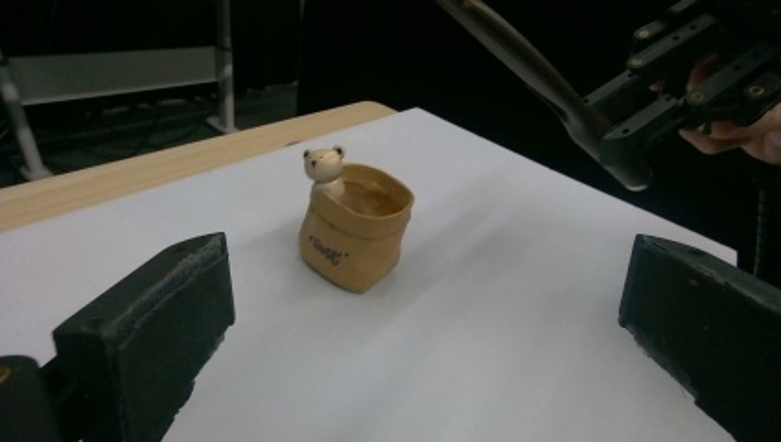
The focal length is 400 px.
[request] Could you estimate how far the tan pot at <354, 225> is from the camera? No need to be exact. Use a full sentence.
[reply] The distance from the camera to the tan pot at <354, 225> is 28 centimeters.
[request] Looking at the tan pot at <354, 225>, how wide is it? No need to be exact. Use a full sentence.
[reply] To grasp the tan pot at <354, 225>, the gripper must open about 7 centimeters.
